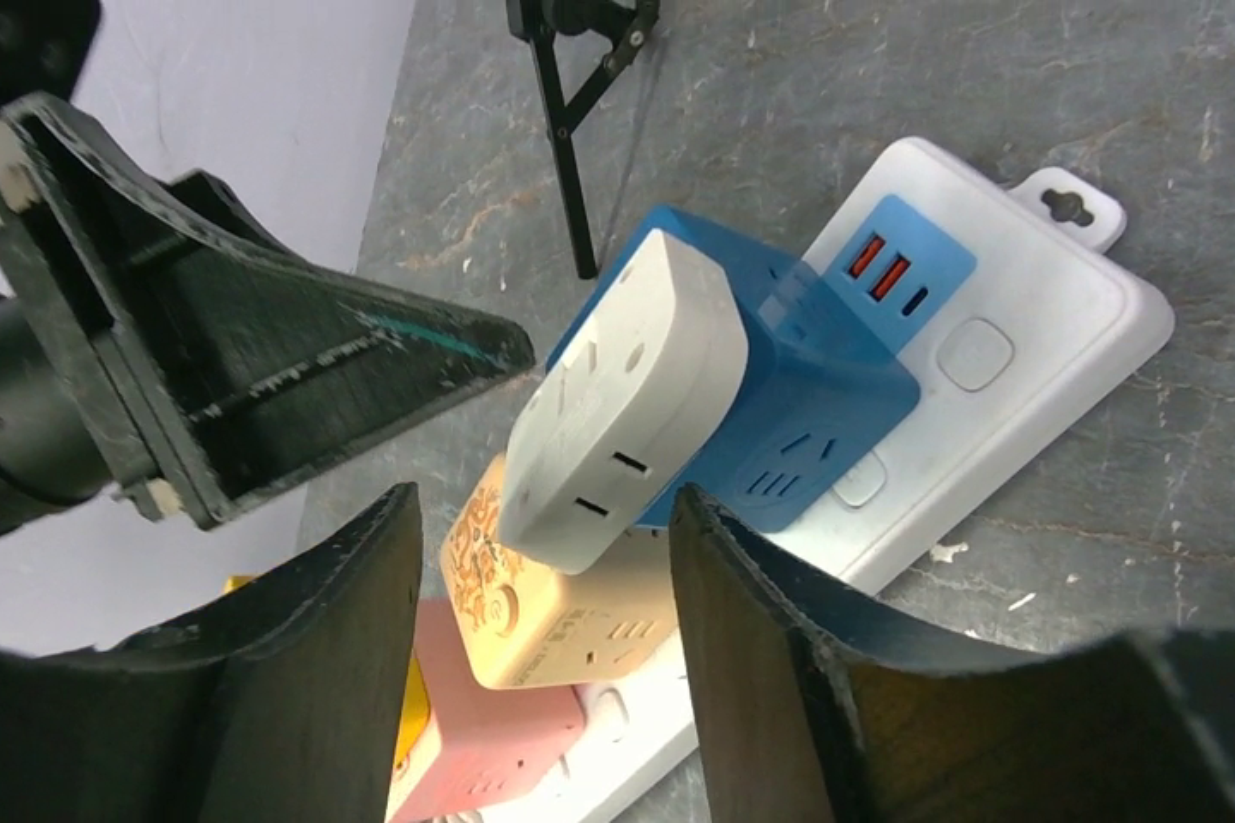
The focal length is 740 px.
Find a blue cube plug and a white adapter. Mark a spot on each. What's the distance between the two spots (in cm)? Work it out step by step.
Blue cube plug: pixel (808, 403), depth ≈ 16.6 cm
White adapter: pixel (620, 403), depth ≈ 13.0 cm
Gap across the image ≈ 4.6 cm
Depth gap = 16.6 − 13.0 = 3.6 cm
Total distance = √(gap across the image² + depth gap²) = √(4.6² + 3.6²) = 5.8 cm
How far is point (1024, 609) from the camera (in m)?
0.186
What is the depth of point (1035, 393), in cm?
16.4
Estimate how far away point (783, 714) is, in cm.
7.6
